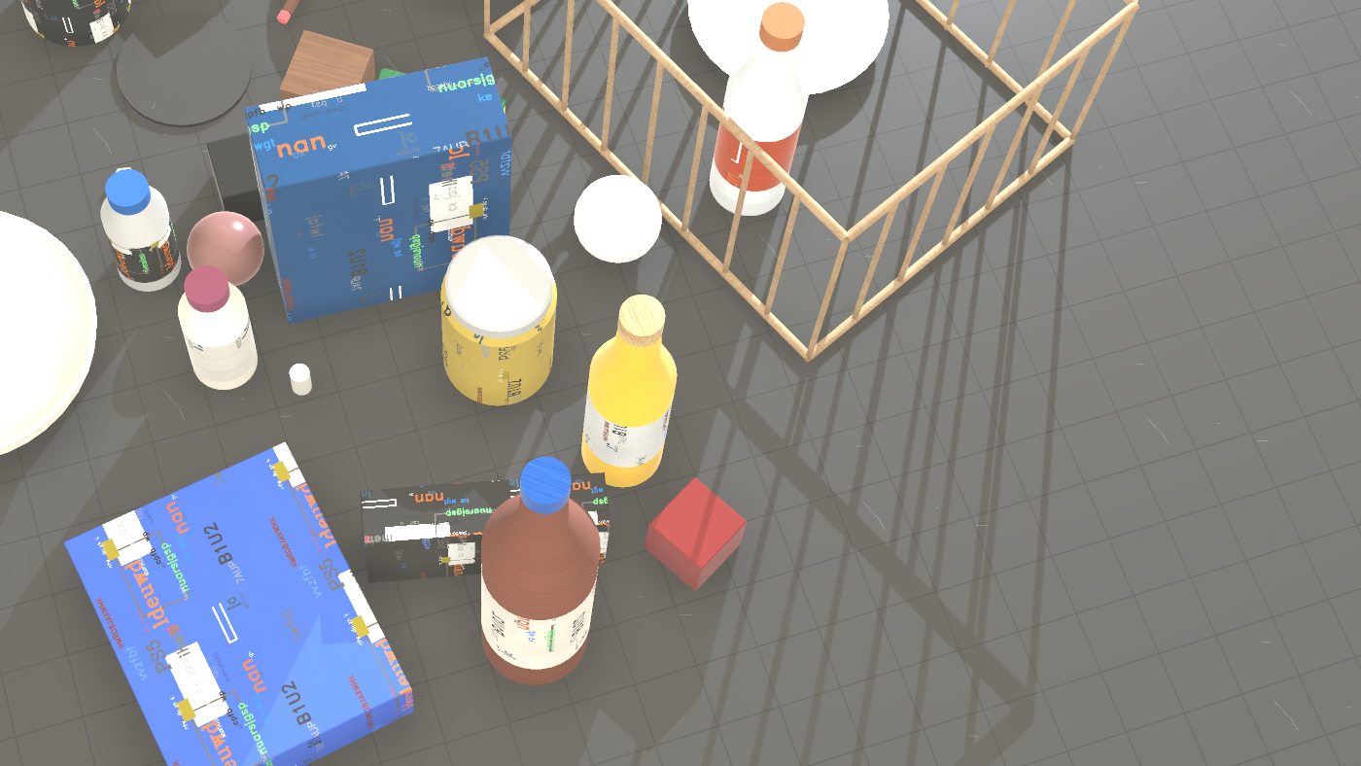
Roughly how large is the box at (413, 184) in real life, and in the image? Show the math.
True size ≈ 17.2 cm
Endpoints: (264, 216), (510, 164)
Apparent size = sqrt((510 - 264)^2 + (216 - 164)^2) = 251 px
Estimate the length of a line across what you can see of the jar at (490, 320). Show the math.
True size ≈ 7.9 cm
Endpoints: (441, 320), (554, 320)
Apparent size = 554 - 441 = 113 px
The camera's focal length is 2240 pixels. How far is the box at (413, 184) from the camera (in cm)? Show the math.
Depth = focal length * true size / apparent size = 2240 * 17.2 / 251 = 153.5 cm
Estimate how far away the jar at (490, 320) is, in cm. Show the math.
Depth = focal length * true size / apparent size = 2240 * 7.9 / 113 = 156.6 cm
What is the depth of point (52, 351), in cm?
164.4
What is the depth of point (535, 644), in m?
1.492
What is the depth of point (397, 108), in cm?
152.2
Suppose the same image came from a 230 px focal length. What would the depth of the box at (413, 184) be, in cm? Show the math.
Depth = focal length * true size / apparent size = 230 * 17.2 / 251 = 15.8 cm
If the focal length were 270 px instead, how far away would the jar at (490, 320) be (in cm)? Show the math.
Depth = focal length * true size / apparent size = 270 * 7.9 / 113 = 18.9 cm
